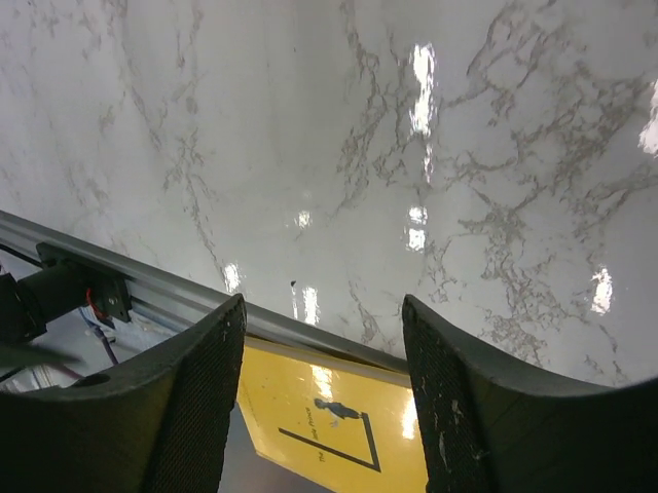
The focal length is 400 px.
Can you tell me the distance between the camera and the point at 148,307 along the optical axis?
0.470 meters

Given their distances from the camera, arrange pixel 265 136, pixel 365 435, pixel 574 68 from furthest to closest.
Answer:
1. pixel 365 435
2. pixel 265 136
3. pixel 574 68

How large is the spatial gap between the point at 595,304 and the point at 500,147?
94mm

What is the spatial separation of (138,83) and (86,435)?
0.339 m

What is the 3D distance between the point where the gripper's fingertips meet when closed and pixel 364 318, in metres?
0.150

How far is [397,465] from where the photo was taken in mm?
299

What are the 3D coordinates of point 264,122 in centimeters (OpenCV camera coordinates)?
(-4.2, -8.4, 27.1)

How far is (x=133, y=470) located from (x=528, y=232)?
0.201 meters

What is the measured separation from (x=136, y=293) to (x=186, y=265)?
124mm

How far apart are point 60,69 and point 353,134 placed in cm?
32.1

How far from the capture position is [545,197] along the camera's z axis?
19.6 cm

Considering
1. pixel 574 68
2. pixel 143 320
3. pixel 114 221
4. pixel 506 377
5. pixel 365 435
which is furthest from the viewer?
pixel 143 320

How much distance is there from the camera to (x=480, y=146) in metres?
0.202

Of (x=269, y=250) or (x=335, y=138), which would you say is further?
(x=269, y=250)

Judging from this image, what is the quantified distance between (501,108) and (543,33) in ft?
0.111

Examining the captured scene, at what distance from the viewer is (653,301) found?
0.188 metres

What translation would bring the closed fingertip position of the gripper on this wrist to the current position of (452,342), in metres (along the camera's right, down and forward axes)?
(0.033, 0.002, -0.051)

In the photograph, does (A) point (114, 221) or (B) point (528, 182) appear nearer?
(B) point (528, 182)

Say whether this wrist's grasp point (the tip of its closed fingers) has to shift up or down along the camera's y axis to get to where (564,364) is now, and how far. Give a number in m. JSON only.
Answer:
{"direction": "down", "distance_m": 0.045}

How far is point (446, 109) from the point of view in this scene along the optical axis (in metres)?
0.204

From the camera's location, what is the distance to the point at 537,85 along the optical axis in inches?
7.06

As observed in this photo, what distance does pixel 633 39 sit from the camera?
6.15 inches

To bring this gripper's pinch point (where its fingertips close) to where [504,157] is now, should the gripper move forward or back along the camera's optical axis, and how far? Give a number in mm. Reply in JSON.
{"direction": "forward", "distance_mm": 50}

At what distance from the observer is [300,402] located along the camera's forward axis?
0.339 meters

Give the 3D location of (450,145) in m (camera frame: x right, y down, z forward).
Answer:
(0.065, -0.054, 0.211)

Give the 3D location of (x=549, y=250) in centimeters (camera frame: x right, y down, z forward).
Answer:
(11.4, 0.1, 20.4)

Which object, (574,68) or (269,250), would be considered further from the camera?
(269,250)
